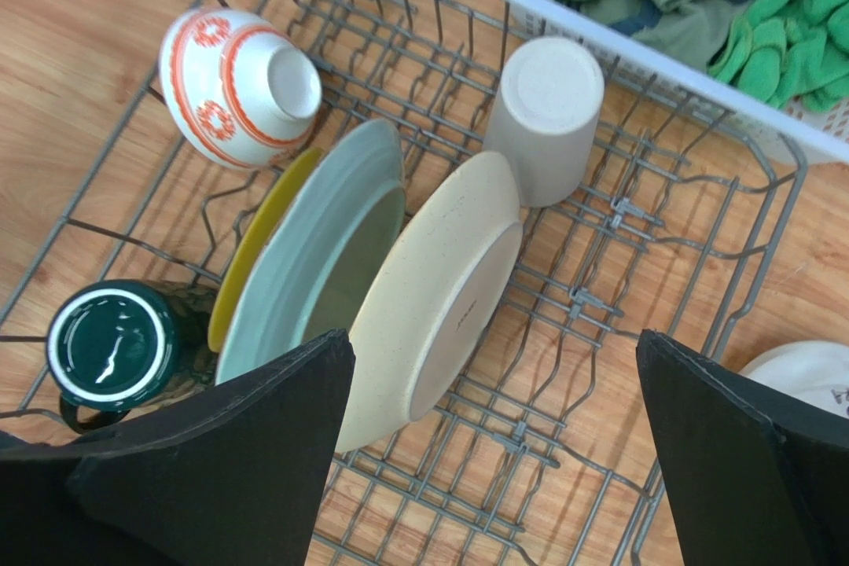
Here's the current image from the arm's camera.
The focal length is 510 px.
Please estimate how far the plain beige cup near x=543, y=112 lies ahead of the gripper tips along its pointing axis.
a) 17.8 cm b) 25.7 cm c) 8.6 cm d) 12.4 cm
Answer: a
For alignment with the pale green plate near x=319, y=254, is a left correction of the hand required?
a) Yes b) No
Answer: a
How much approach distance remains between the fingertips and the speckled cream plate near x=437, y=295?
a) 11.2 cm b) 19.6 cm c) 3.7 cm d) 6.4 cm
Answer: d
whats the distance to the white bowl near x=237, y=82 from the gripper fingers
a) 13.5 cm b) 60.2 cm c) 127.1 cm d) 28.6 cm
Answer: d
Relative to the gripper, how far over to the left or right is the dark teal mug near x=112, y=342?
a) left: 22.4 cm b) right: 22.4 cm
Answer: a
Relative to the hand, does the speckled cream plate near x=437, y=295 fall on the left or right?
a) right b) left
Answer: b
Operator question: is the plain beige cup near x=543, y=112 to the gripper's left in this view?
a) Yes b) No
Answer: b
What's the forward offset of the dark teal mug near x=112, y=342 from the fingertips along the tool axis?
a) 7.6 cm b) 16.5 cm
Answer: a
